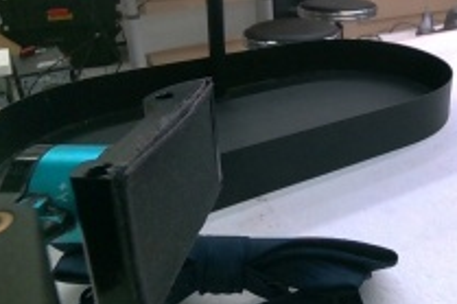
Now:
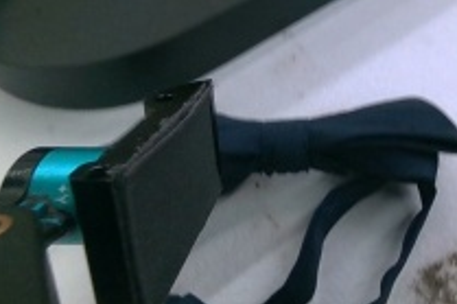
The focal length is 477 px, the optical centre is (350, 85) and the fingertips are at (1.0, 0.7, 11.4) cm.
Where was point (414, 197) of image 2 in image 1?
out of view
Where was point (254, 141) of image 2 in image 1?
[194, 251]
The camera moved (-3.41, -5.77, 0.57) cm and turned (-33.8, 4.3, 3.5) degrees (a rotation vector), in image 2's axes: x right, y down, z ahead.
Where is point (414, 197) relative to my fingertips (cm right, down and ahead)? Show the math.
Match in image 1: out of view, so can't triangulate
Estimated depth ≈ 17.4 cm
Right of the camera = (x - centre x) * depth / focal length = (414 - 350) * 17.4 / 477 = 2.3 cm
Down from the camera = (y - centre y) * depth / focal length = (197 - 85) * 17.4 / 477 = 4.1 cm
From the fingertips = (right, down, depth) - fingertips = (2.3, 4.1, 17.4) - (1.0, 0.7, 11.4) = (1.3, 3.4, 6.0) cm
Would closing now pinch that exact spot? no
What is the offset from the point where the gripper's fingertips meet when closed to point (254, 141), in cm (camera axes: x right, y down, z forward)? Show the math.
Match in image 1: (194, 251)
Lens distortion: small
Corrected for the turn = (194, 251) rotated by (33.8, -4.3, -3.5) degrees = (160, -28)
Shift in y = -28 - 141 = -169 px
Pixels from centre = -28 - 85 = -113 px
Depth = (focal length * move down - pixels from centre * move ahead) / shift = (477 * (-5.77) - (-113) * 0.57) / (-169) = (-2752.29 - (-64.41)) / (-169) = -2687.88 / (-169) = 15.9 cm
Right of the camera = (x - centre x) * depth / focal length = (254 - 350) * 15.9 / 477 = -3.2 cm
Down from the camera = (y - centre y) * depth / focal length = (141 - 85) * 15.9 / 477 = 1.9 cm
From the fingertips = (right, down, depth) - fingertips = (-3.2, 1.9, 15.9) - (1.0, 0.7, 11.4) = (-4.2, 1.2, 4.5) cm
Would closing now pinch that exact spot? no
